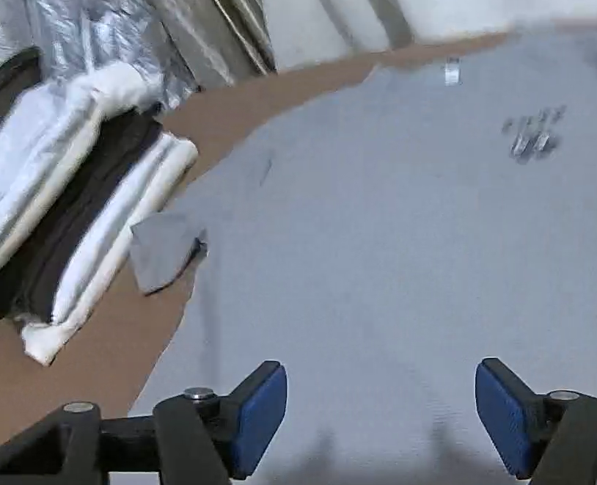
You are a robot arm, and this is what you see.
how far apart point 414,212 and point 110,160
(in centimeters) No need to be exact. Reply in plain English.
The distance of point 414,212 from point 110,160 is about 44 cm.
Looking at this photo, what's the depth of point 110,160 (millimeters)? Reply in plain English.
In camera coordinates, point 110,160 has a depth of 700 mm.
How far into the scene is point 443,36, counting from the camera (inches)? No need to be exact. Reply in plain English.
The z-distance from the camera to point 443,36 is 32 in.
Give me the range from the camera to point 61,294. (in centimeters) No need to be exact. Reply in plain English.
The camera is separated from point 61,294 by 63 cm.
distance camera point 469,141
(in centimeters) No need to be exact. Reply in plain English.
The distance from the camera to point 469,141 is 46 cm.
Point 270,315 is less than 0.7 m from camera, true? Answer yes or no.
Yes.
